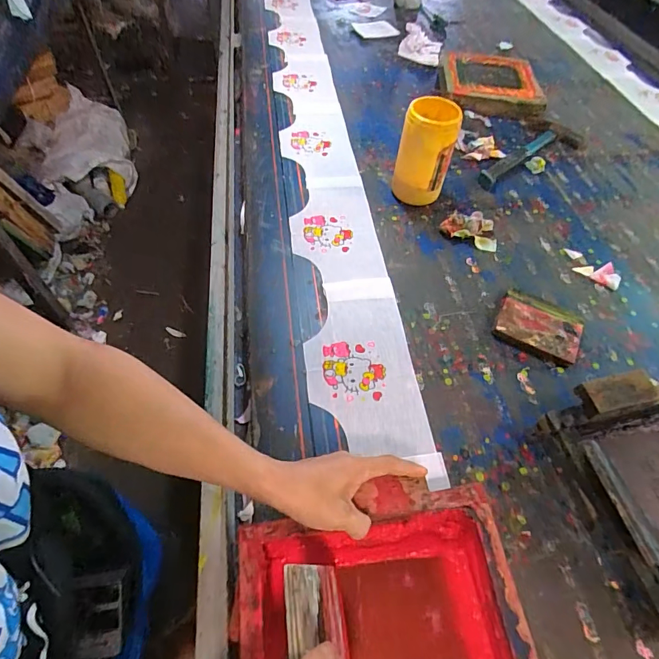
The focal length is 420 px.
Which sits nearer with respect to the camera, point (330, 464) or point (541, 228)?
point (330, 464)

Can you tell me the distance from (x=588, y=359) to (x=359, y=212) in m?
0.444

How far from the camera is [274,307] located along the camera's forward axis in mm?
653

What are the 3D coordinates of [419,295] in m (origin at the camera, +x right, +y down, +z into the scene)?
(0.145, -0.056, 0.672)

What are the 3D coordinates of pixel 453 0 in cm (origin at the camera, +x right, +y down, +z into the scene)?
(42.7, -113.8, 140.9)

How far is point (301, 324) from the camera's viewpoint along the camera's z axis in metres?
0.633

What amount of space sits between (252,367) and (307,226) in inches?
11.51

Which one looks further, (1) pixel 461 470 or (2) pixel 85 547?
(1) pixel 461 470

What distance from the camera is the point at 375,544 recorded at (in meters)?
0.471

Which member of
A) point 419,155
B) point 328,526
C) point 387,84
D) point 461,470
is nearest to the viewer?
point 328,526

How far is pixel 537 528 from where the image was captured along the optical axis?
1.610 ft

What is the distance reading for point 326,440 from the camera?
544 mm

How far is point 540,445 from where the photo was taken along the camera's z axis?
540mm

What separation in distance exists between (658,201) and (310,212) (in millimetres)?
718

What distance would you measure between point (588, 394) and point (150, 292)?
1647 millimetres

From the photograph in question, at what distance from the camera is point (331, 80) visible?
1.036 meters

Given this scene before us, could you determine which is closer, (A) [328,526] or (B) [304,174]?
(A) [328,526]

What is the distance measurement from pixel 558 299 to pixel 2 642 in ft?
2.446

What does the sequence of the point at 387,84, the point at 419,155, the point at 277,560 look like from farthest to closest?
the point at 387,84 > the point at 419,155 > the point at 277,560

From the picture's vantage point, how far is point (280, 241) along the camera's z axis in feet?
2.414

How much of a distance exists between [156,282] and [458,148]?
1408mm

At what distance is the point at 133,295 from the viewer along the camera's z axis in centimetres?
174.1

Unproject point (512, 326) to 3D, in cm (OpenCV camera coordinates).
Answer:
(27.6, -0.6, 63.4)
